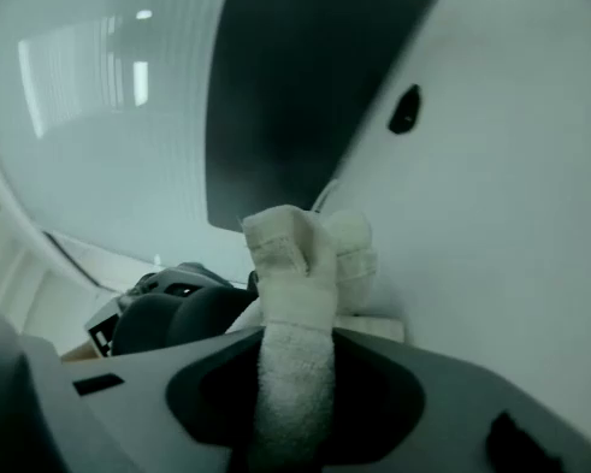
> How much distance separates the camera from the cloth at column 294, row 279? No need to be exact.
I'd say 10 centimeters.
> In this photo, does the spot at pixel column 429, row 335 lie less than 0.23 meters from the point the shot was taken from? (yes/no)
Yes
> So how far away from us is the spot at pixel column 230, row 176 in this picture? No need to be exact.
Its depth is about 34 centimeters.
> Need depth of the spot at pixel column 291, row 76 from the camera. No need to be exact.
Its depth is about 21 centimeters.
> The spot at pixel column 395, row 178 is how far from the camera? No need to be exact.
Estimated at 18 centimeters.
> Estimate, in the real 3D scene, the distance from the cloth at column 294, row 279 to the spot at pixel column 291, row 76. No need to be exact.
Close to 27 centimeters.
